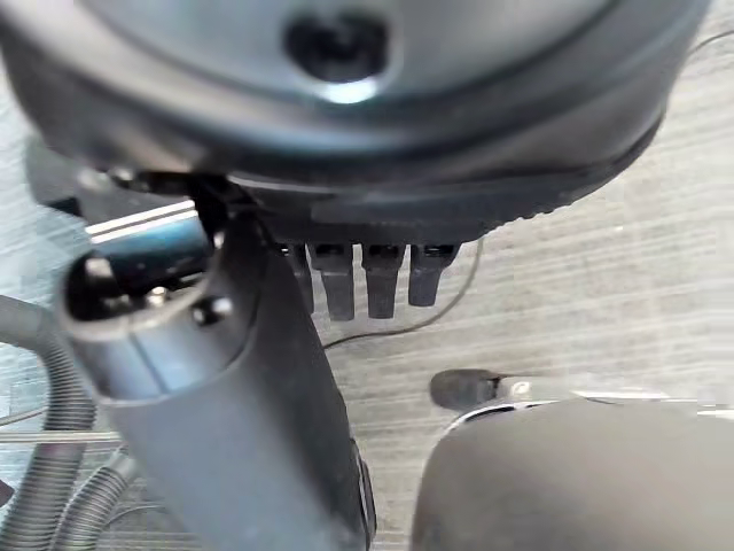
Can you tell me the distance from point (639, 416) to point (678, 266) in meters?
0.500

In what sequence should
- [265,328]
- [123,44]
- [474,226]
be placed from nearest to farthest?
[123,44] < [265,328] < [474,226]

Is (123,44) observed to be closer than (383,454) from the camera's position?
Yes

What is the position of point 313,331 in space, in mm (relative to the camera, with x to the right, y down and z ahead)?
(-11, 10, 75)

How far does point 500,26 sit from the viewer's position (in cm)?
4.0

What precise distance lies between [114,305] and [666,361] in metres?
0.685

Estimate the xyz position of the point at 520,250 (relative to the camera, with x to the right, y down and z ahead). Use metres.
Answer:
(0.269, -0.064, 0.603)

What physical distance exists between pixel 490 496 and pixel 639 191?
0.605m

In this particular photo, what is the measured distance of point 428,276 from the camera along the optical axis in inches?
5.37

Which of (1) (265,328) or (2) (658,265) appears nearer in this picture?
(1) (265,328)

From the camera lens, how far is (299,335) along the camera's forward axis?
0.067 meters

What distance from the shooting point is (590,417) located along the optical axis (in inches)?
7.06

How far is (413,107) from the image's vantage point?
0.046 metres

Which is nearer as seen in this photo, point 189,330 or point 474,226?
point 189,330

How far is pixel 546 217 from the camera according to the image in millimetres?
593

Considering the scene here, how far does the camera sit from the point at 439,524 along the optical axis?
0.160m

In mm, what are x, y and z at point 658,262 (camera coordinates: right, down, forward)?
(453, -39, 533)

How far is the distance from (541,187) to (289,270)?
5.0 cm

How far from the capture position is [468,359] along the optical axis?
0.616 meters

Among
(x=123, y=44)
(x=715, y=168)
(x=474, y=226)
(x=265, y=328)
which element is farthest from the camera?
(x=715, y=168)

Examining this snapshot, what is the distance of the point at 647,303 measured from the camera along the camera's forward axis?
533 millimetres

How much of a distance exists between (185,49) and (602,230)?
2.188ft

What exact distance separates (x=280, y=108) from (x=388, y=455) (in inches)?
27.48
